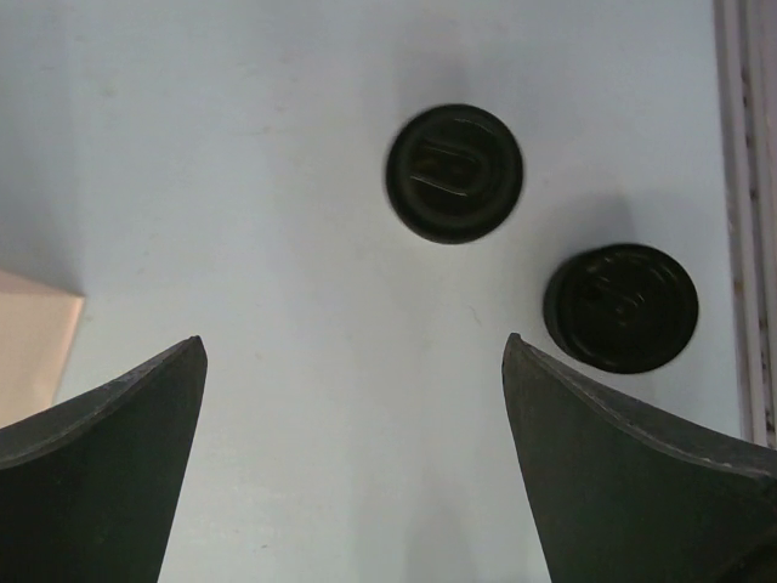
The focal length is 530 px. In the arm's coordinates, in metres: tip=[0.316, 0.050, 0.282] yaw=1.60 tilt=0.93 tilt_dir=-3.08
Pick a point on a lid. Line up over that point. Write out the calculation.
Lid: pixel (454, 173)
Going straight down, the gripper lands at: (369, 324)
Error right in the image ≈ 0.055 m
Error up in the image ≈ 0.094 m
Image right, in the arm's axes = (cos(yaw), sin(yaw)) = (cos(1.60), sin(1.60)) = (-0.029, 1.000)
Image up, in the arm's axes = (-sin(yaw), cos(yaw)) = (-1.000, -0.029)
Move = error right · image right + error up · image up = 0.055 · (-0.029, 1.000) + 0.094 · (-1.000, -0.029) = (-0.096, 0.052) m
Target = tip + move = (0.316, 0.050) + (-0.096, 0.052) = (0.220, 0.102) m
Length of the move = √((-0.096)² + 0.052²) = 0.109 m
Already lined up (within 0.02 m)? 0.109 ≥ 0.02, so no
